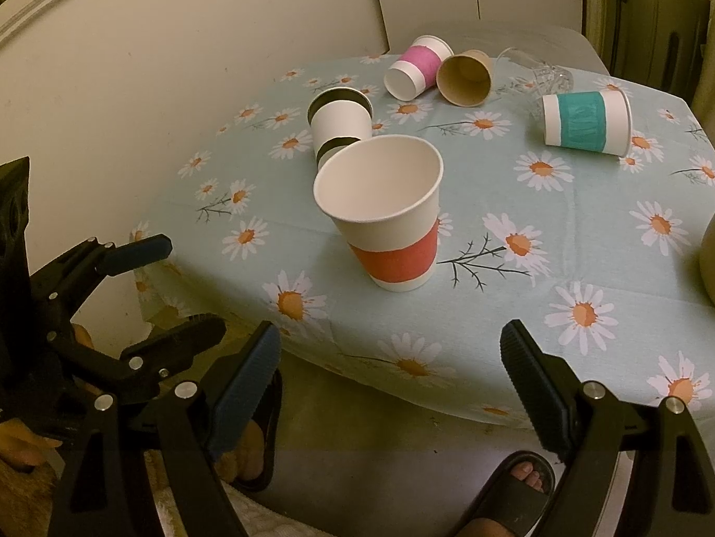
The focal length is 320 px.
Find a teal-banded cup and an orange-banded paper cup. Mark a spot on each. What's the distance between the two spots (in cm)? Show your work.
Teal-banded cup: pixel (596, 120), depth ~ 24.3 cm
Orange-banded paper cup: pixel (376, 188), depth ~ 17.9 cm
Difference across the image ~ 22.3 cm
Depth difference = 24.3 - 17.9 = 6.4 cm
Total distance = sqrt(difference across the image**2 + depth difference**2) = sqrt(22.3**2 + 6.4**2) = 23.2 cm
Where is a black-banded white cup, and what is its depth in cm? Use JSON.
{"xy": [341, 111], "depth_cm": 29.8}
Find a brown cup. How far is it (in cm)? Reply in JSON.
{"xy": [465, 75], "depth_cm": 36.4}
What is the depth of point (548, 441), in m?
0.068
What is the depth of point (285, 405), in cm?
59.0
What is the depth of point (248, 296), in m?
0.264
